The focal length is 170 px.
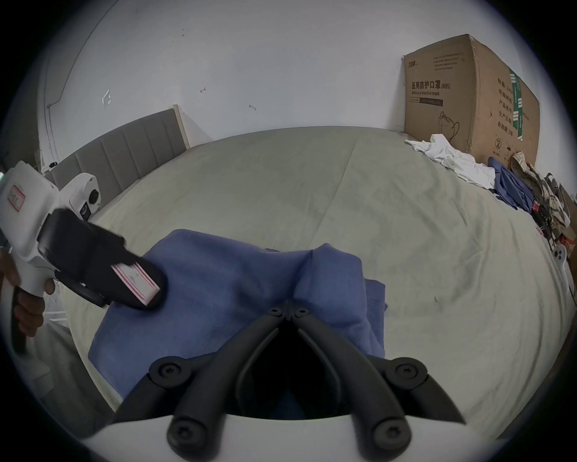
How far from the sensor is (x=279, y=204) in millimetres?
243

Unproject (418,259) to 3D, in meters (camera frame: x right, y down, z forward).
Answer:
(0.136, 0.029, 0.143)

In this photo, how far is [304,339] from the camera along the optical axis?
6.9 cm

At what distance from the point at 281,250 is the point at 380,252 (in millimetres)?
104

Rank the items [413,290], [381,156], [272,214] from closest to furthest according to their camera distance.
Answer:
[413,290] < [272,214] < [381,156]

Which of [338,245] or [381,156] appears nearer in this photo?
[338,245]

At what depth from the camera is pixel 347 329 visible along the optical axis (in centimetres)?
8.8

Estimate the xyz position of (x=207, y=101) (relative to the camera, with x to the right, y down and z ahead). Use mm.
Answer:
(-546, -881, 850)

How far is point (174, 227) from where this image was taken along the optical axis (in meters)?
0.239

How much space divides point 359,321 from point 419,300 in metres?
0.074

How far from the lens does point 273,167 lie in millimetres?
365

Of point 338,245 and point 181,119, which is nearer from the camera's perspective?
point 338,245

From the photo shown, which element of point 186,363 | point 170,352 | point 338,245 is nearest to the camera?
point 186,363

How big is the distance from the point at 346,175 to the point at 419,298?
0.244 meters

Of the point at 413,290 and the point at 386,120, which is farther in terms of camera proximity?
the point at 386,120

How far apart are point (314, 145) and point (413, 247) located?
43.7cm

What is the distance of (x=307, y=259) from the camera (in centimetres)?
12.9

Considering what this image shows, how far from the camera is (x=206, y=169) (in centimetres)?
45.0

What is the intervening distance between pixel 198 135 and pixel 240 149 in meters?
0.774

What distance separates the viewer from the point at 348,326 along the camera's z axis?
0.291 feet

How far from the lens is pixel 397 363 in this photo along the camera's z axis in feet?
0.151

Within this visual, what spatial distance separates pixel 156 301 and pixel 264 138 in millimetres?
757

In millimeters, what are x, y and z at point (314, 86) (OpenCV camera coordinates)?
(149, -812, 727)
